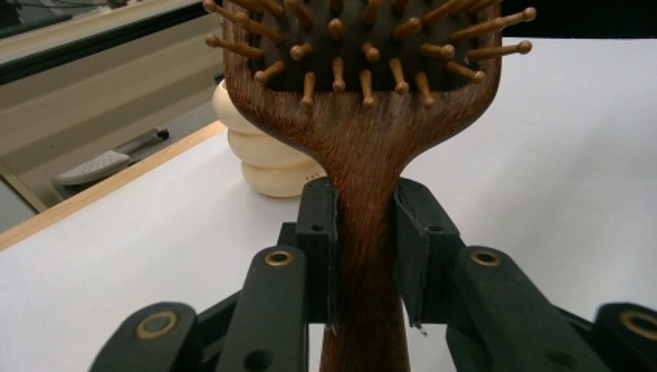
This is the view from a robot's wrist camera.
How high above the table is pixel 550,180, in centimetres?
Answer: Pixel 550,180 is 0.0 cm above the table.
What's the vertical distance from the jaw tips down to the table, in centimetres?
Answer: The fingertips are 10.3 cm off the table.
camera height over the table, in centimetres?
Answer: The camera is 17.7 cm above the table.
